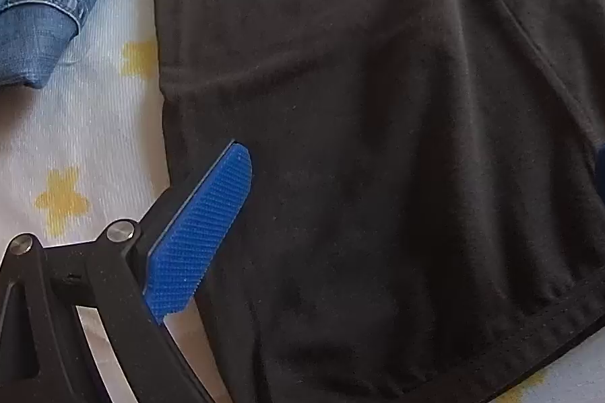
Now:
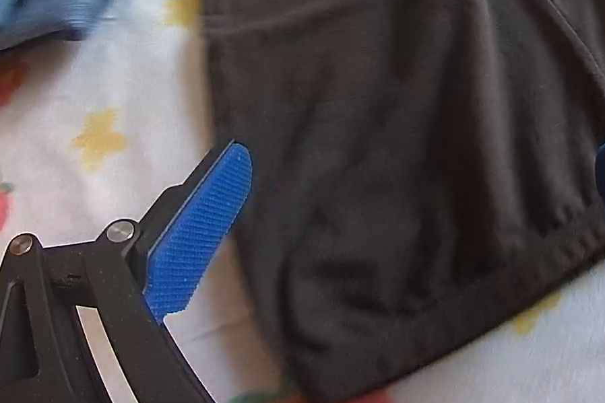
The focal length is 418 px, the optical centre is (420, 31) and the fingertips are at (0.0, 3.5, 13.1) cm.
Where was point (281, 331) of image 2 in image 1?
out of view
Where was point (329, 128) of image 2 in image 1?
[297, 201]
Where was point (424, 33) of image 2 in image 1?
[398, 92]
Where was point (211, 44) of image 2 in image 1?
[169, 102]
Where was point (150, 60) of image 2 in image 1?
[109, 114]
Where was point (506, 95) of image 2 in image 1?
[489, 161]
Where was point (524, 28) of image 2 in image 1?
[508, 83]
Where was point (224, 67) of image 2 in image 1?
[182, 129]
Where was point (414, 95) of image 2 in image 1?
[387, 163]
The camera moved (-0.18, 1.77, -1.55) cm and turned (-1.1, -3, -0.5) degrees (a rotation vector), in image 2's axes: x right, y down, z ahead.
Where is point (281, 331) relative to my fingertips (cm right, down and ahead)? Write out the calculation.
Match in image 1: out of view, so can't triangulate
Estimated depth ≈ 9.1 cm
Right of the camera ≈ -3.9 cm
Down from the camera ≈ 8.6 cm
From the fingertips = (right, down, depth) − fingertips = (-3.9, 8.6, 9.1) − (0.0, 3.5, 13.1) = (-3.9, 5.1, -4.0) cm
If I closed now, would that point be between the fingertips? no
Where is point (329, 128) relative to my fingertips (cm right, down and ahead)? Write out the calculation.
Match in image 1: (297, 201)
Lens distortion: too large to triangulate
Estimated depth ≈ 13.8 cm
Right of the camera = (x − centre x) × depth / focal length = (329 − 420) × 13.8 / 418 = -3.0 cm
Down from the camera = (y − centre y) × depth / focal length = (128 − 31) × 13.8 / 418 = 3.2 cm
From the fingertips = (right, down, depth) − fingertips = (-3.0, 3.2, 13.8) − (0.0, 3.5, 13.1) = (-3.0, -0.3, 0.7) cm
If I closed now, would that point be between the fingertips? maybe
